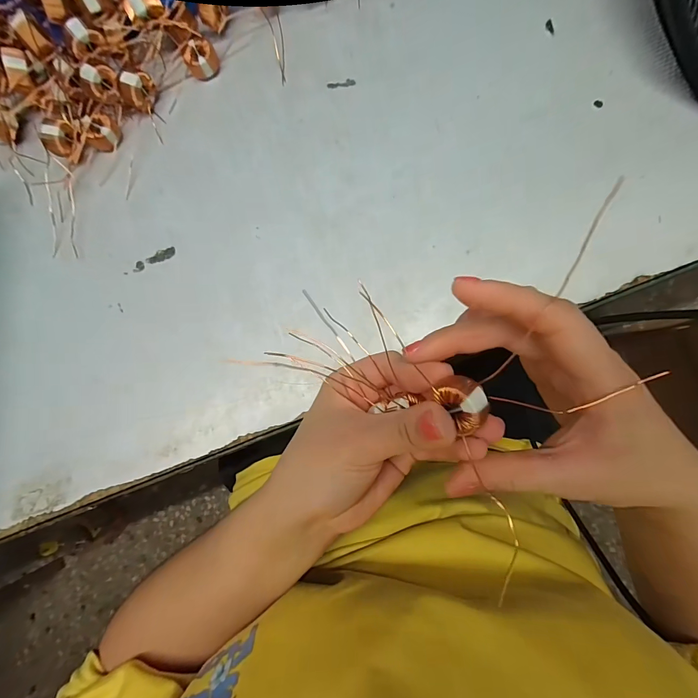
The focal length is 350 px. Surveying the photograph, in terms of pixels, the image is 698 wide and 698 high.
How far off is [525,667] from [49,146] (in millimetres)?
430

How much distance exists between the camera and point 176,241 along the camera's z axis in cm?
26.3

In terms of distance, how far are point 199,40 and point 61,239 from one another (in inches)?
7.15

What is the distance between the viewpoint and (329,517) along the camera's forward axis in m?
0.182

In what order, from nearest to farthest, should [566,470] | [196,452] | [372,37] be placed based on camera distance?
[566,470] → [196,452] → [372,37]

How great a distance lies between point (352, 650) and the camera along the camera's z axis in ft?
0.572

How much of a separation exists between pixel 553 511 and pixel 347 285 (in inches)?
12.57

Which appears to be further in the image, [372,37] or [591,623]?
[372,37]

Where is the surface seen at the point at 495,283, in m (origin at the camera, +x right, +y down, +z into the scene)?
(0.059, -0.026, 0.141)

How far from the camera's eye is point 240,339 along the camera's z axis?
25.0 centimetres

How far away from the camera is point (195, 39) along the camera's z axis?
0.264m

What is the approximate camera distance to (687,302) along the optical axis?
91.7cm

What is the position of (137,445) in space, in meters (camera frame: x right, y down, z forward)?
(-0.147, 0.067, 0.244)

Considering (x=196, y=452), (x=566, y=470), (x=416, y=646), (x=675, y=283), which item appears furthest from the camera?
(x=675, y=283)

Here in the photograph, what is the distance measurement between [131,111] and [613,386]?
35.9cm

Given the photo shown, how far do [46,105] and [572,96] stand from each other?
15.12 inches

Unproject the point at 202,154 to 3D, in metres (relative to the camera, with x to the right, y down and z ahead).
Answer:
(-0.113, -0.150, 0.271)

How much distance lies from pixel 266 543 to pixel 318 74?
32.5 centimetres

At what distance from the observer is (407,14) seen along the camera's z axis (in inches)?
10.65

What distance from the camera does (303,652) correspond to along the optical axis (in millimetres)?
175

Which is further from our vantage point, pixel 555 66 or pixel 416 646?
pixel 555 66

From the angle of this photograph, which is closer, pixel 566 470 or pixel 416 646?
pixel 566 470

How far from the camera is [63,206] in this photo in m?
0.264
